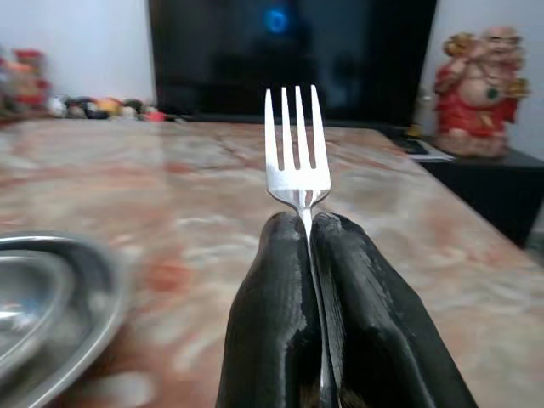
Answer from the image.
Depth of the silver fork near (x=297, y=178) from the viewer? about 5 inches
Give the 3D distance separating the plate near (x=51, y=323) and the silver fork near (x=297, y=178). about 6 inches
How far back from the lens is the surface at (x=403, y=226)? about 15 inches
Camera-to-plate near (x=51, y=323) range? about 7 inches
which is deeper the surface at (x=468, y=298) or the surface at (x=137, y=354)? the surface at (x=468, y=298)
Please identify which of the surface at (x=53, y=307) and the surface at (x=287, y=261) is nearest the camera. the surface at (x=287, y=261)
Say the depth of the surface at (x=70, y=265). about 9 inches
